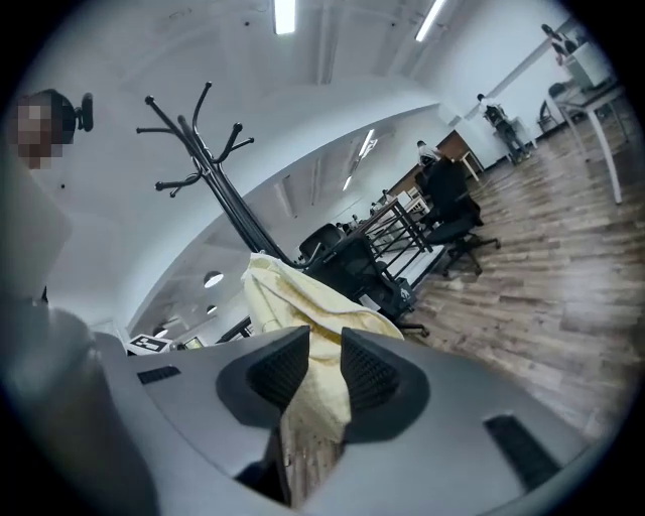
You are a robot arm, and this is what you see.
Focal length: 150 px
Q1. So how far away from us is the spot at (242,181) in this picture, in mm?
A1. 1585 mm.

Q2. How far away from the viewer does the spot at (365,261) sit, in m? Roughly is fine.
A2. 1.00 m.

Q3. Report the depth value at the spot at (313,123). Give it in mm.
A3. 1767 mm.

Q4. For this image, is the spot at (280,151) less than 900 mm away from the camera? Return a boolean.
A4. False

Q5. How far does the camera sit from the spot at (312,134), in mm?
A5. 1748 mm.

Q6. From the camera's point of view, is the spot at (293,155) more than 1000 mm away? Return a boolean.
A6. True

